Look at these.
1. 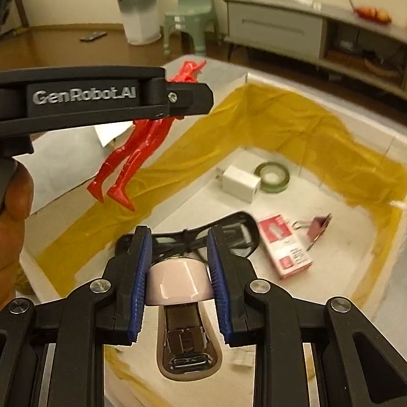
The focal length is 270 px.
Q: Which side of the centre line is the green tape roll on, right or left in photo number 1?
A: Right.
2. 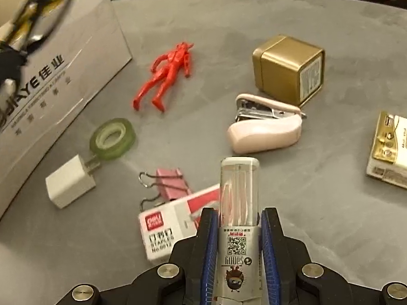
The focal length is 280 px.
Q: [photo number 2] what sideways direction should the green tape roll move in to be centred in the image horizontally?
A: Right.
